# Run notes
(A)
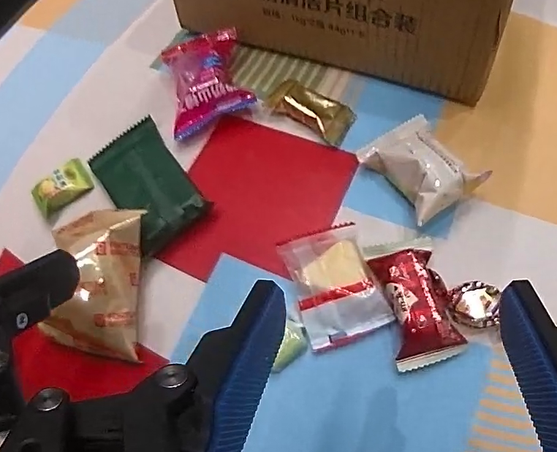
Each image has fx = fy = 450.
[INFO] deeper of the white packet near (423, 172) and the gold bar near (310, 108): The gold bar
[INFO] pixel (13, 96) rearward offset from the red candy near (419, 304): 14.4 centimeters
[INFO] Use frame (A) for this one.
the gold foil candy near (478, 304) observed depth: 20.0 centimeters
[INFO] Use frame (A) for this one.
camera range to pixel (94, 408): 8.3 centimeters
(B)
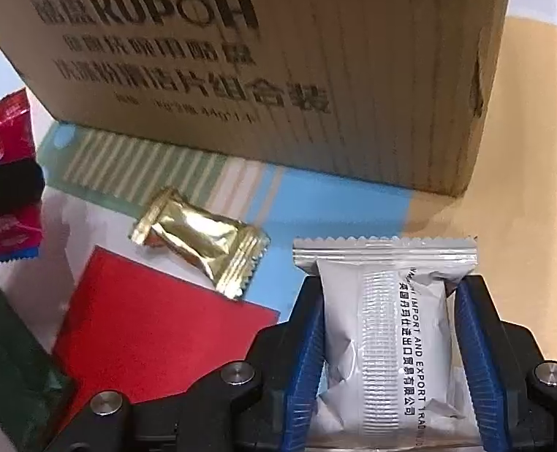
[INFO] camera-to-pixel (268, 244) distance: 18.0 centimeters
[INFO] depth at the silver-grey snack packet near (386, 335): 10.7 centimeters
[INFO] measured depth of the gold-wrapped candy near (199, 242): 17.4 centimeters
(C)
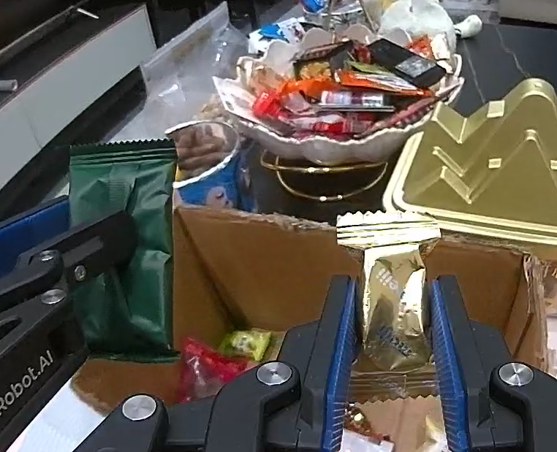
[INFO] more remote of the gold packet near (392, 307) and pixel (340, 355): The gold packet near (392, 307)
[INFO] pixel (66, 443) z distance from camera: 35.4 centimeters
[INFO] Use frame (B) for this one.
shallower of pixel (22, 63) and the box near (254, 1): The box near (254, 1)
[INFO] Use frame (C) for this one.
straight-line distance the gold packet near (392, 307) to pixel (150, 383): 23.0 centimeters
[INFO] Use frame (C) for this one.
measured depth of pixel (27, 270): 11.8 centimeters
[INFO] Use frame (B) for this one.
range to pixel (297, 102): 14.4 centimeters
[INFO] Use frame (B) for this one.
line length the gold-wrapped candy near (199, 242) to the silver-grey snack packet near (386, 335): 9.0 centimeters
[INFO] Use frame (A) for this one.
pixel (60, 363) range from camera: 23.6 centimeters
